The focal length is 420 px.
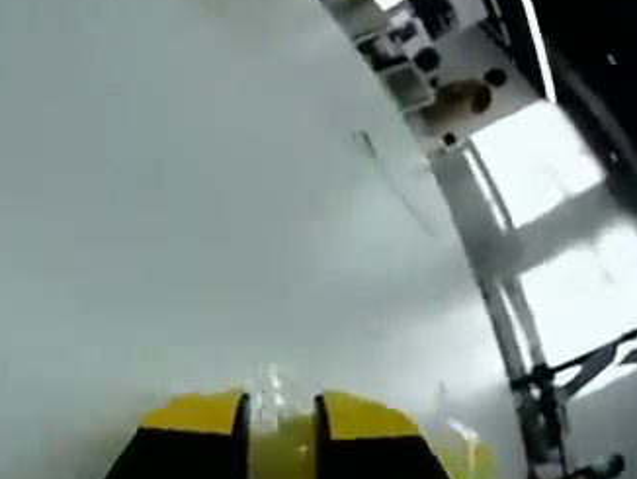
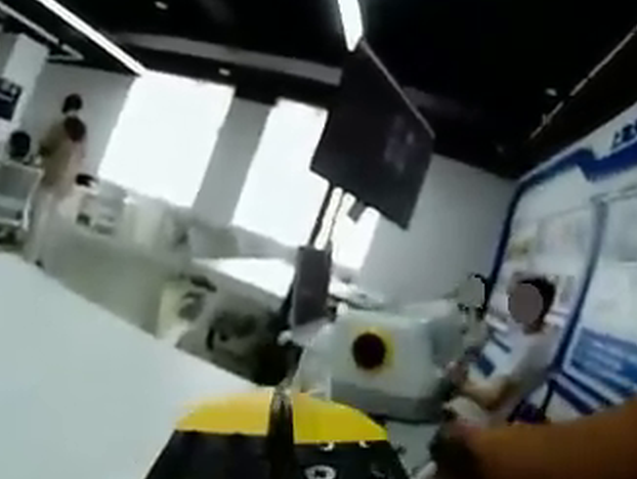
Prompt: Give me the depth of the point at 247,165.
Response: 190.8 inches

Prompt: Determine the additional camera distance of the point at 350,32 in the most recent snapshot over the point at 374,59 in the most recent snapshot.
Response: 63.0 inches

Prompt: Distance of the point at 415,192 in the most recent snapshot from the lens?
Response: 54.0 inches

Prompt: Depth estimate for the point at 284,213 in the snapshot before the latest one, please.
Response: 9.5 inches

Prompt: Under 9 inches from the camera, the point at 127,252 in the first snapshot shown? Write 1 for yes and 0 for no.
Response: 1

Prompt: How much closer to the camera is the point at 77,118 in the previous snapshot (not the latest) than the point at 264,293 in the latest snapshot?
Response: 82.7 inches

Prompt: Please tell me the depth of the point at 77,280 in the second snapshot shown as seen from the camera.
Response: 43.1 inches

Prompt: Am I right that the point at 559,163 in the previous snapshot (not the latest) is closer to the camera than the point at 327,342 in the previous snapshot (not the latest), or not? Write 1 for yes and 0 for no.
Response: 0

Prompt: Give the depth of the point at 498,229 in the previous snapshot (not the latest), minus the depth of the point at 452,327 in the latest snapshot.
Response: 41.9 inches

